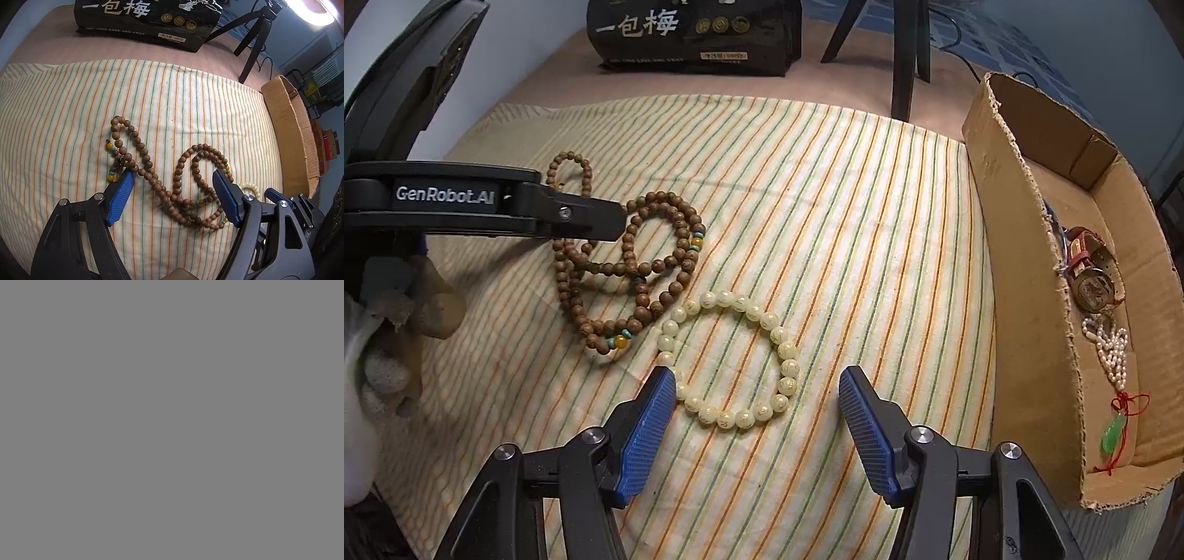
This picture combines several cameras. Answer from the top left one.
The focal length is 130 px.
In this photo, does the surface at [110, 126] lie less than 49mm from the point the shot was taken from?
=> Nope
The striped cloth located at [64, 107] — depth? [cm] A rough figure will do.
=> Close to 10cm.
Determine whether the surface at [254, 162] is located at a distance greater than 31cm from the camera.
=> Nope
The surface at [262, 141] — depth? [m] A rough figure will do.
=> Around 0.19m.
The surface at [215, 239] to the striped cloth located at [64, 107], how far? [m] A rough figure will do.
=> Straight line: 0.22m.
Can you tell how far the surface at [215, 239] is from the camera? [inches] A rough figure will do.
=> Approximately 4in.
